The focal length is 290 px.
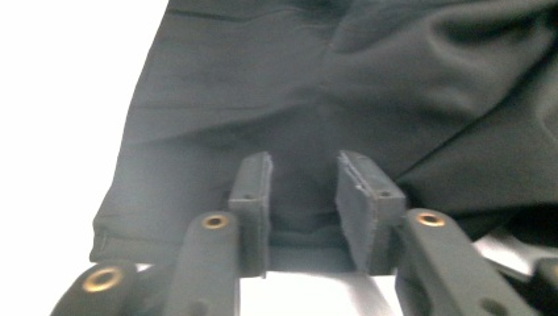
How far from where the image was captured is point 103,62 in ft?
0.573

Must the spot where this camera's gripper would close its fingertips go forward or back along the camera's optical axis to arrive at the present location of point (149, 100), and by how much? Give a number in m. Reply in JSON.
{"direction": "forward", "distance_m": 0.031}

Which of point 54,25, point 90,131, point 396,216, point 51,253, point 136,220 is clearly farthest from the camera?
point 54,25

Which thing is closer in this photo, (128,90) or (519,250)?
(519,250)

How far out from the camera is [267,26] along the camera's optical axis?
172mm

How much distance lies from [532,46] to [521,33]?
1.1 cm

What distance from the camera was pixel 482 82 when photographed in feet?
0.354

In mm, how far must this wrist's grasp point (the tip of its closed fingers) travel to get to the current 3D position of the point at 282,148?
16

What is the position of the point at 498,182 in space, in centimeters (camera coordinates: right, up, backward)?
(7.4, -0.8, -9.5)

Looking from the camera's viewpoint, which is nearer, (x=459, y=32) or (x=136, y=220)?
(x=136, y=220)

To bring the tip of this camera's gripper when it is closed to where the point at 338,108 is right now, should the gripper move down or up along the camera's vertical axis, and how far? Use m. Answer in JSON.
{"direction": "up", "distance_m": 0.028}

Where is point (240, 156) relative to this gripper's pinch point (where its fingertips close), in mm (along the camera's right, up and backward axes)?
(-25, 7, -12)

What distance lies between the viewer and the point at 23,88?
0.171 metres

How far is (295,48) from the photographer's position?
0.520 ft

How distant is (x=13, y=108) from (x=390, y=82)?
0.204m

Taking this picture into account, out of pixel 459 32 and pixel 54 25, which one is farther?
pixel 54 25

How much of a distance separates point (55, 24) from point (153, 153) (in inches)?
6.12

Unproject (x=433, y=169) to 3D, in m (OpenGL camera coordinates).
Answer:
(0.055, -0.004, -0.101)

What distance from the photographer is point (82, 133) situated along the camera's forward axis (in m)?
0.152

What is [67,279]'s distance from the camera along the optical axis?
0.115 m

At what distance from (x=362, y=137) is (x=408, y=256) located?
6.2 centimetres

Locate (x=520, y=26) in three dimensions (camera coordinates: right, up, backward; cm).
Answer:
(10.6, 5.7, -12.4)

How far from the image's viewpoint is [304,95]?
5.10 inches

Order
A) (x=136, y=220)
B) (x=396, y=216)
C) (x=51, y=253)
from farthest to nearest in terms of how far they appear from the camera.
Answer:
(x=51, y=253), (x=136, y=220), (x=396, y=216)

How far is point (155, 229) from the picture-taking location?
0.101 meters

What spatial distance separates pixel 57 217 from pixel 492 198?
0.582ft

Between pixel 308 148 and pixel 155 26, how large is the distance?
0.139 metres
